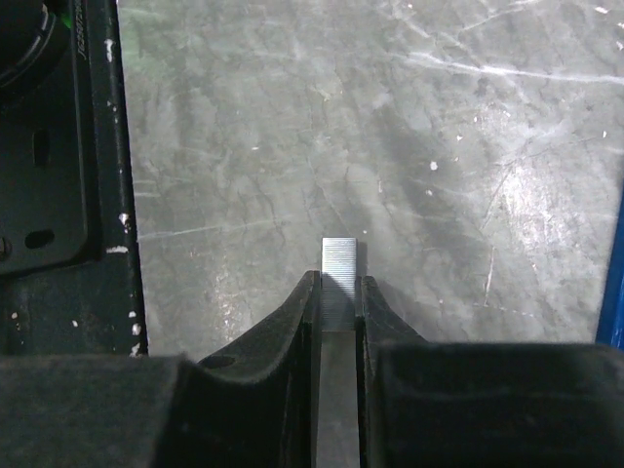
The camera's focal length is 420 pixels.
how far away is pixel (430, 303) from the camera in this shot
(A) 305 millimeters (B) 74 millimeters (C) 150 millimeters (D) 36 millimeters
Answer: C
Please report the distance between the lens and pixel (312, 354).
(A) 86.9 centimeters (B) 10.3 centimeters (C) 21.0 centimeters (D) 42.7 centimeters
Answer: B
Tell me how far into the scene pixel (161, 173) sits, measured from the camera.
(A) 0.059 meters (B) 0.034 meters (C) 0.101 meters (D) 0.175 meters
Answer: D
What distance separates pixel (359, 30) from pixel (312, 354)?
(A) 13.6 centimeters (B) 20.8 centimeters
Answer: A
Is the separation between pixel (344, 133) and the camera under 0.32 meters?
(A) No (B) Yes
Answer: B
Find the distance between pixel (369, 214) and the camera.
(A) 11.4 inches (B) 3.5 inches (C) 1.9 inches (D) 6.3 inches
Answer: D
